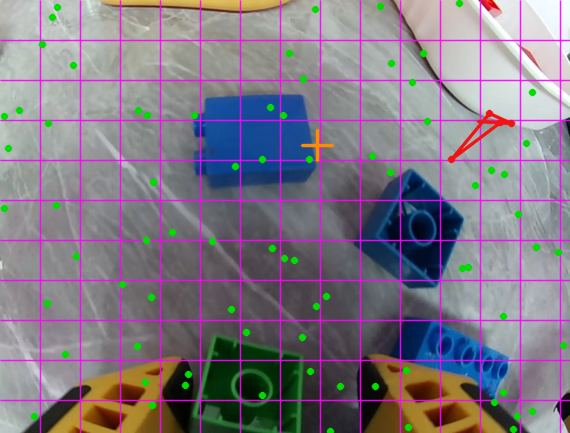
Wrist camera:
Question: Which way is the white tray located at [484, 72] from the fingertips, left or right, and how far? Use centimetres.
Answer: Right 10.4 centimetres.

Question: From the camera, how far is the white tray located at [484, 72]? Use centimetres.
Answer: 10.6 centimetres.

